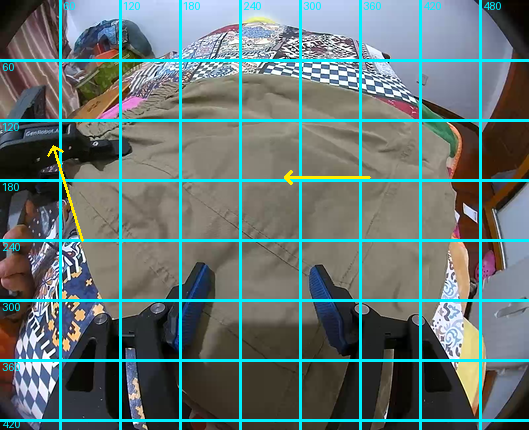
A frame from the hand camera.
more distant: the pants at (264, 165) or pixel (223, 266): the pants at (264, 165)
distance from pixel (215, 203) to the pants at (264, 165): 4.5 cm
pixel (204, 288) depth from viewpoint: 10.2 cm
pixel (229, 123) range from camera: 17.7 cm
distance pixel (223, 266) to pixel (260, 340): 4.9 cm
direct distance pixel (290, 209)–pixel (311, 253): 3.2 cm
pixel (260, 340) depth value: 9.7 cm
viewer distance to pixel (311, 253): 12.6 cm
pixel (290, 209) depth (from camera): 13.6 cm
